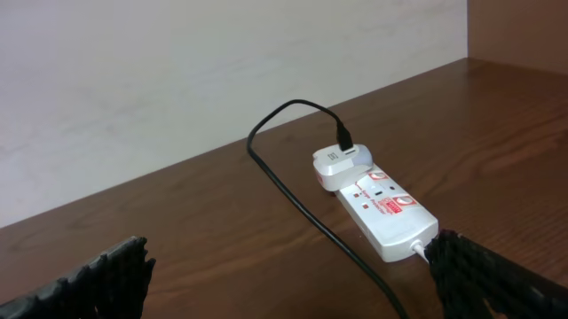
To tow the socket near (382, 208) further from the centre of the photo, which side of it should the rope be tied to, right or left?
right
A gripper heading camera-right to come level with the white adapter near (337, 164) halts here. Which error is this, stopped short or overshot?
stopped short
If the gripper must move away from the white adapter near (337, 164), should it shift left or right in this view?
left
